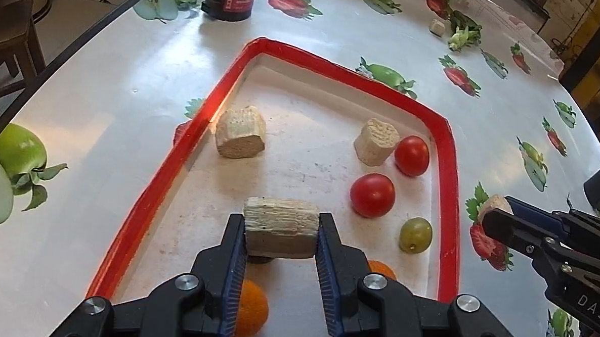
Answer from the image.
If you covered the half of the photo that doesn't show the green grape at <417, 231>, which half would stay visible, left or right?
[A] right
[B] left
A
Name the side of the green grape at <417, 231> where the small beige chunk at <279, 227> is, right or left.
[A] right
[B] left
B
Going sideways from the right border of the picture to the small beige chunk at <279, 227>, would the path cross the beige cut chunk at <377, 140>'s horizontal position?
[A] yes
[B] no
A
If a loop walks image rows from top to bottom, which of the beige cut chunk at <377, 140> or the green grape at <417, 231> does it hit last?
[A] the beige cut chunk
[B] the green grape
B
